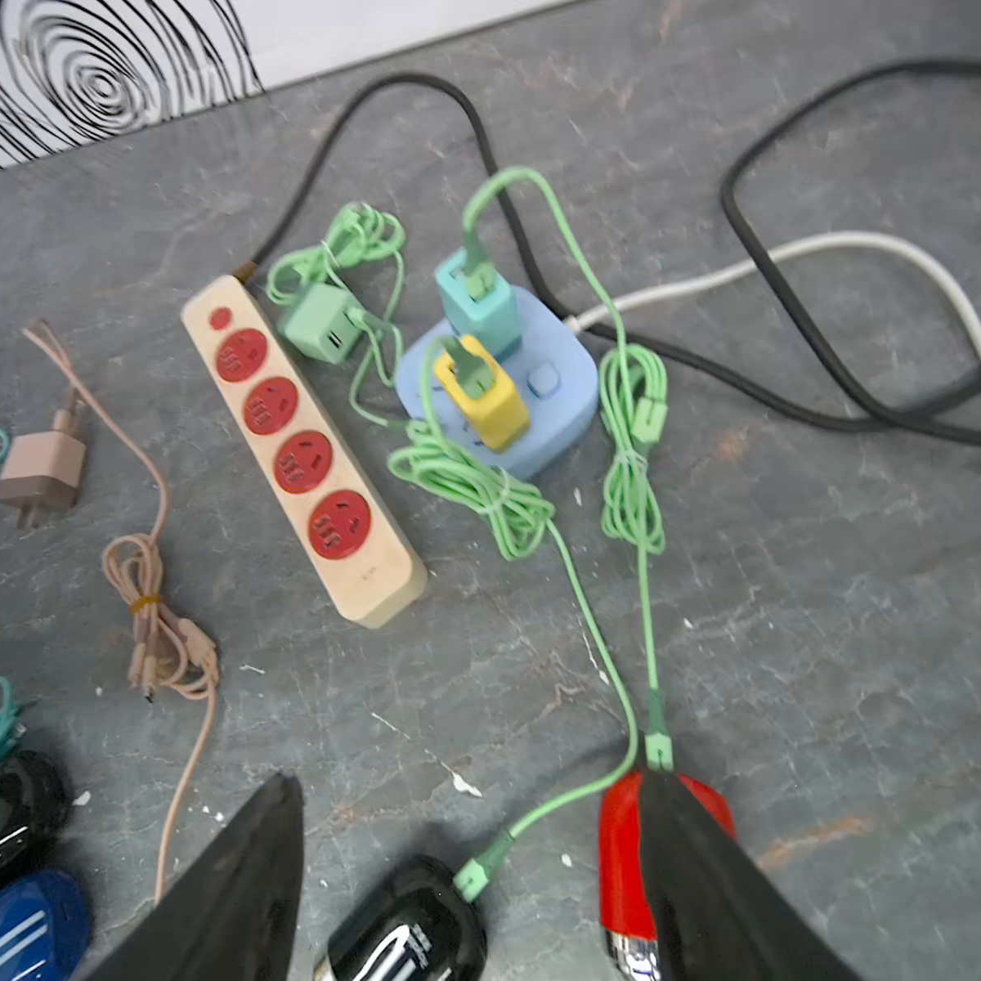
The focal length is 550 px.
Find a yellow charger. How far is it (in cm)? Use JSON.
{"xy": [485, 395], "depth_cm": 25.2}
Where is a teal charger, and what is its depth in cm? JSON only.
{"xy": [471, 306], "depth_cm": 27.2}
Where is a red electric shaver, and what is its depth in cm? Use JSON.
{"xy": [621, 857], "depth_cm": 22.4}
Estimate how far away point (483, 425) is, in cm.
25.9
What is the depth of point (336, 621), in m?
0.313
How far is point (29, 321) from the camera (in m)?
0.455
